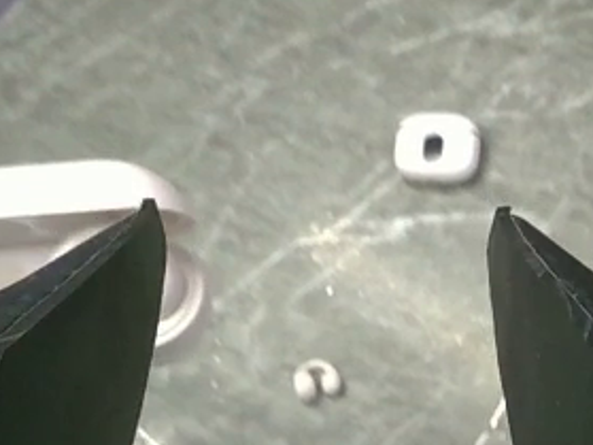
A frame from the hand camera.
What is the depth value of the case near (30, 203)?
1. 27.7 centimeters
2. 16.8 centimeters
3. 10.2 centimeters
2
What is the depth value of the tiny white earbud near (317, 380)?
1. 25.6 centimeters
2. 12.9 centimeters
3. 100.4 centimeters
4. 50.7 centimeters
4
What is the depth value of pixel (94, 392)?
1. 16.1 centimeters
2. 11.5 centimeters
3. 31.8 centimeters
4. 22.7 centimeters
2
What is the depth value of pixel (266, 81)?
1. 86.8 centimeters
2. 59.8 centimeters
2
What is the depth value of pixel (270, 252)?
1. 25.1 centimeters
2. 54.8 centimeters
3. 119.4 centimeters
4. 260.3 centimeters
2
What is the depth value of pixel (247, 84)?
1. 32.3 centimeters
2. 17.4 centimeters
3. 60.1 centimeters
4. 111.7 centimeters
3
